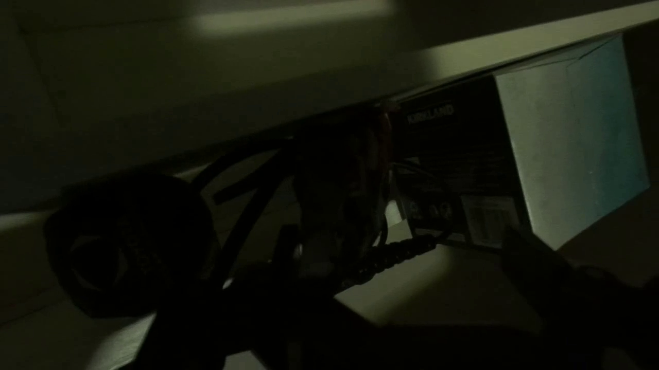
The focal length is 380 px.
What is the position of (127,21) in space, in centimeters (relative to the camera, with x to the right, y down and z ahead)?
(-24.1, -19.6, 44.5)

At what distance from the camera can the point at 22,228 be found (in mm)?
394

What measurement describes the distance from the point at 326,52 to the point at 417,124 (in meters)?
0.38

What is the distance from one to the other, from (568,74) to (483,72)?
0.06 meters

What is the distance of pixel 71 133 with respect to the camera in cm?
8.6

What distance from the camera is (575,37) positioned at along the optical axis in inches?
8.23

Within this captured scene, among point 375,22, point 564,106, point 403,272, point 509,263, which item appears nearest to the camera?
point 509,263

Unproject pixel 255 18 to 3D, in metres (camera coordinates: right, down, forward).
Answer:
(-0.108, -0.240, 0.534)

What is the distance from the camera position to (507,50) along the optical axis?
17.5cm

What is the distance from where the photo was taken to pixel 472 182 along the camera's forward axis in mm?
234

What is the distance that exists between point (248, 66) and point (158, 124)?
1.512 ft

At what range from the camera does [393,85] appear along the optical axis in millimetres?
138

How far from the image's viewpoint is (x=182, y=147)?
9.9cm

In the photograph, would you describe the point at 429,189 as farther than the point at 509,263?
Yes

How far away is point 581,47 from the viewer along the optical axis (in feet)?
0.74

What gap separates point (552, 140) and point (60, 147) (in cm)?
22.6

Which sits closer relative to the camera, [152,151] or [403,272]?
[152,151]

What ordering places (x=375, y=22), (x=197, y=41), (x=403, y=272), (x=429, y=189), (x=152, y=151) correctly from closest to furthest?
(x=152, y=151) < (x=429, y=189) < (x=197, y=41) < (x=375, y=22) < (x=403, y=272)

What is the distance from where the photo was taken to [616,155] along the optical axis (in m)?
0.24

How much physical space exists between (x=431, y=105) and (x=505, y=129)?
55mm

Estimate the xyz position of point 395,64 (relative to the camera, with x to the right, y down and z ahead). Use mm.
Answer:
(23, -45, 138)

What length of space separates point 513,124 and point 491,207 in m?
0.05
